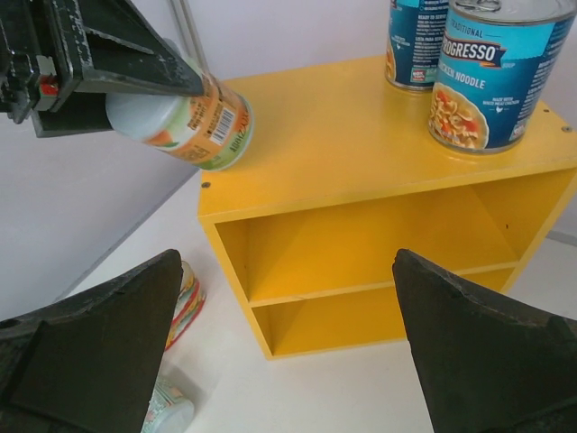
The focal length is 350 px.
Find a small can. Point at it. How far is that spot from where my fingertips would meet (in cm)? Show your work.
Where the fingertips would meet: pixel (286, 256), depth ≈ 14.9 cm
Small can: pixel (501, 44), depth ≈ 24.1 cm
Ahead = object depth - fingertip depth = 24.1 - 14.9 = 9.2 cm
Right of the fingertips ≈ 14.7 cm
Down from the fingertips ≈ -13.6 cm
Total distance = √(ahead² + right² + down²) = √(9.2² + 14.7² + (-13.6)²) = 22.0 cm
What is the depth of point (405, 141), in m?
0.336
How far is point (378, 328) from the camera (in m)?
0.564
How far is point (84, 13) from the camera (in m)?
0.176
